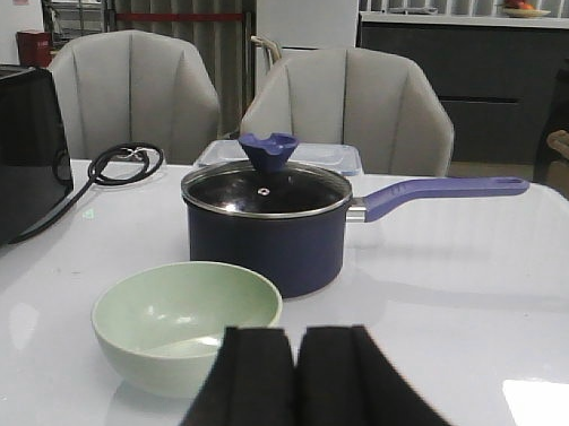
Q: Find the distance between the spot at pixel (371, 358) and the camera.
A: Approx. 10.1 cm
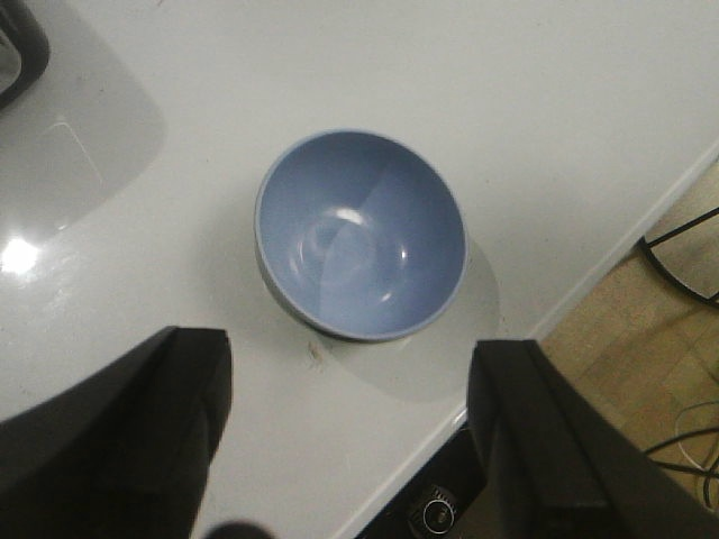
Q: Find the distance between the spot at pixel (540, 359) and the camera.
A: Approx. 10.3 cm
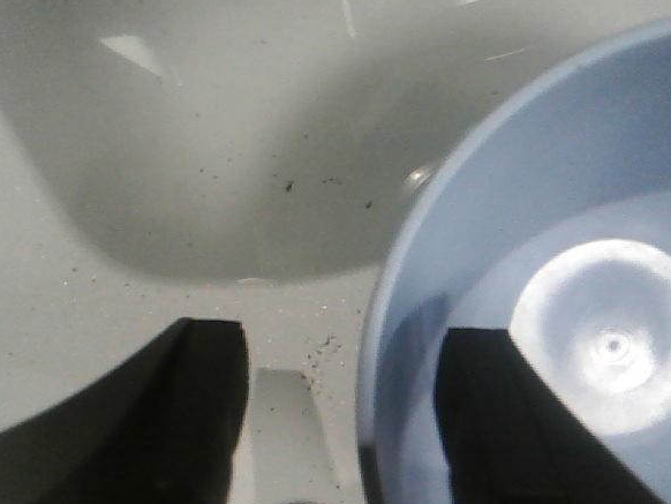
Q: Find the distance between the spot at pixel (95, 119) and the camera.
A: Approx. 15.8 cm
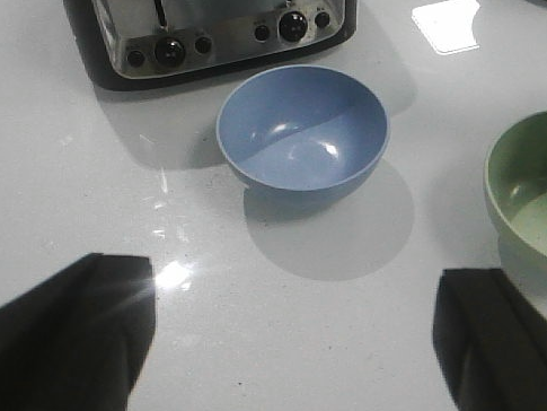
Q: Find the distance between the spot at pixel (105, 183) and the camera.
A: Approx. 47.5 cm
